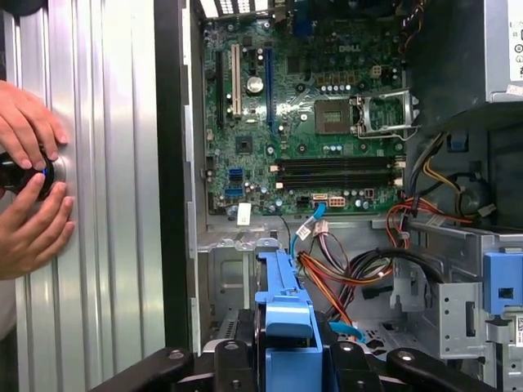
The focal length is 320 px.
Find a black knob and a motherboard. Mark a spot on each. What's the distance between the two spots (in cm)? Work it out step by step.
Black knob: at (15, 177), depth ~ 38.6 cm
Motherboard: at (292, 146), depth ~ 40.5 cm
Difference across the image ~ 34.0 cm
Depth difference = 40.5 - 38.6 = 1.9 cm
Distance = sqrt(difference across the image**2 + depth difference**2) = sqrt(34.0**2 + 1.9**2) = 34.1 cm
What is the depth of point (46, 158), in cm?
41.2
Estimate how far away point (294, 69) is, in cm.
40.3
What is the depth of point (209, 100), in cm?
41.0
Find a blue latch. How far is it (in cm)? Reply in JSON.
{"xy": [286, 318], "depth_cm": 12.0}
